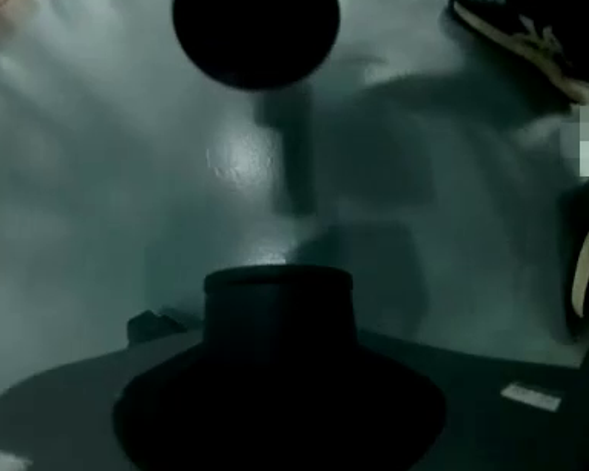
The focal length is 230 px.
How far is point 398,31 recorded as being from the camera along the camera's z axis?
21.9 centimetres

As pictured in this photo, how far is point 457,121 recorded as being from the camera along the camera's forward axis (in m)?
0.193

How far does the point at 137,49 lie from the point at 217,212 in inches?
10.20

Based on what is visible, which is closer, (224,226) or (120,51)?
(224,226)

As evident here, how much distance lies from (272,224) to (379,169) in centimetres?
9.8

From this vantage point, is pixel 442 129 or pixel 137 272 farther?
pixel 442 129

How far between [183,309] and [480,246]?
24.3cm

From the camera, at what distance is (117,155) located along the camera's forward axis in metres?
0.173

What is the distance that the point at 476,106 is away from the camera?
0.199 meters

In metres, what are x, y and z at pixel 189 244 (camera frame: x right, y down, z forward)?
(-0.078, 0.008, 0.163)

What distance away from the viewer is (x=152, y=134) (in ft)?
0.586

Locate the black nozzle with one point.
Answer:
(281, 303)

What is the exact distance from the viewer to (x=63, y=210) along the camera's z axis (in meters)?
0.161

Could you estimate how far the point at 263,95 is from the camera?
191 millimetres

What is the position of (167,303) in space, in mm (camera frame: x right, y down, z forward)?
(-92, 51, 154)

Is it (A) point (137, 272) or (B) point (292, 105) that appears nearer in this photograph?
(A) point (137, 272)

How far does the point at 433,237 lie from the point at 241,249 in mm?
149

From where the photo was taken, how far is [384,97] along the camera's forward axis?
0.195 metres
